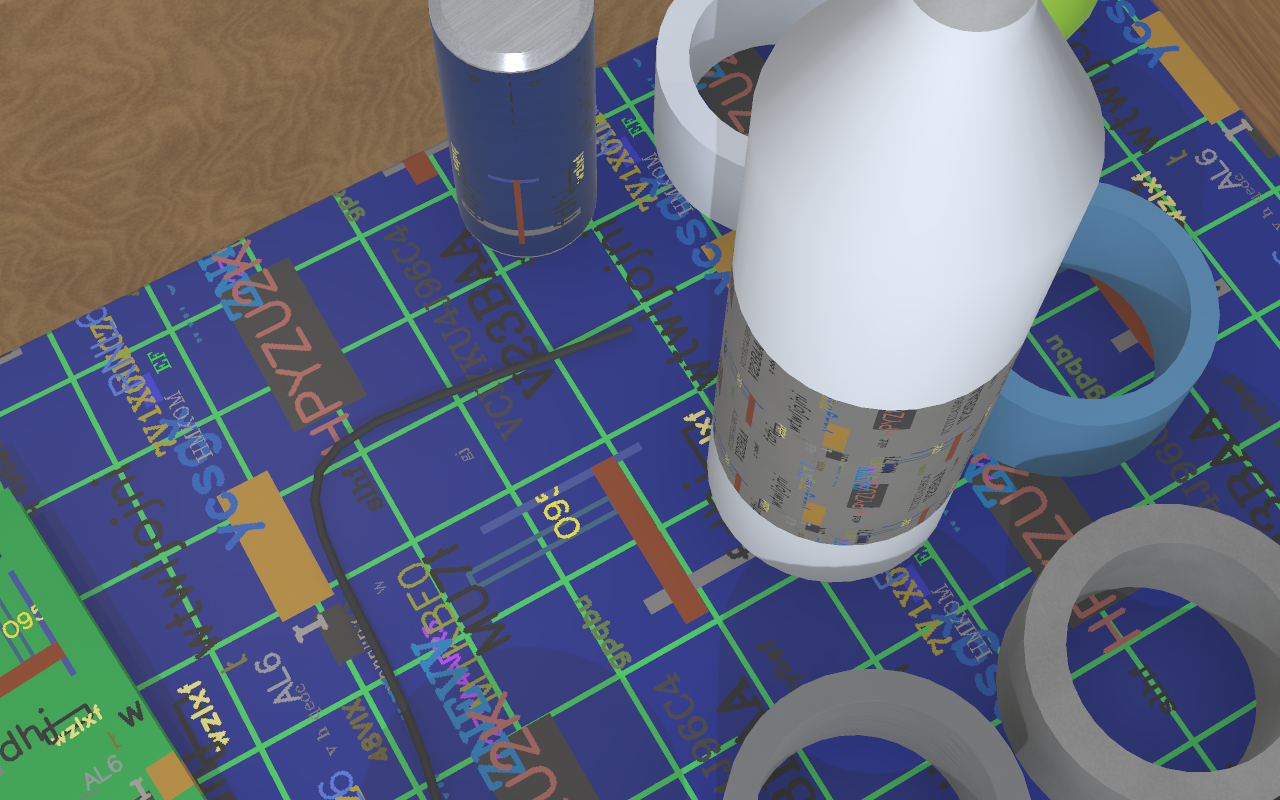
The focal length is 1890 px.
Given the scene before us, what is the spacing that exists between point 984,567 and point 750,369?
0.163 m

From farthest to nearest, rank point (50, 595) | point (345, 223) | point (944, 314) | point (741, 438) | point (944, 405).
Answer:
1. point (345, 223)
2. point (50, 595)
3. point (741, 438)
4. point (944, 405)
5. point (944, 314)

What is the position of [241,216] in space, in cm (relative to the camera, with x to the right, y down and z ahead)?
(-26.5, -12.2, 126.1)

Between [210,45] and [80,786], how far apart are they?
0.581 metres

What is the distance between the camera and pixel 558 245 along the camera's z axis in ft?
2.325

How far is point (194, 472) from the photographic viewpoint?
679mm

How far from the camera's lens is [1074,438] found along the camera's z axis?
650 millimetres

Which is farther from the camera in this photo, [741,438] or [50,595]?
[50,595]

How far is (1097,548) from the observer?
622 mm

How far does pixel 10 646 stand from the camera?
25.09 inches

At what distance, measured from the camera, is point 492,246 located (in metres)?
0.709

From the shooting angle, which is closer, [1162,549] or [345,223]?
[1162,549]

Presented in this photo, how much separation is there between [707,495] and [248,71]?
0.570 metres

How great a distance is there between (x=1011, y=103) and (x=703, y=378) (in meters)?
0.284

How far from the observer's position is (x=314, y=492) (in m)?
0.673

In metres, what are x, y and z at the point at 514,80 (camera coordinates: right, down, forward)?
(-0.040, -0.101, 0.600)

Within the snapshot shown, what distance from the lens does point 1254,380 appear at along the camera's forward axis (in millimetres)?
700

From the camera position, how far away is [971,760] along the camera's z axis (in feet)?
1.977

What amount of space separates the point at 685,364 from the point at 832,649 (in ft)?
0.391

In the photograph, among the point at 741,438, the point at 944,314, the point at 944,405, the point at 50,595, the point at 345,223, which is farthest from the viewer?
the point at 345,223

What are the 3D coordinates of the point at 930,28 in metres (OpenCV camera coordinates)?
(0.063, -0.081, 0.411)

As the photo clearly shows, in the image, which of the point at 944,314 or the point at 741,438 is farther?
the point at 741,438

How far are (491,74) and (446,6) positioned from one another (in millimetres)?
26
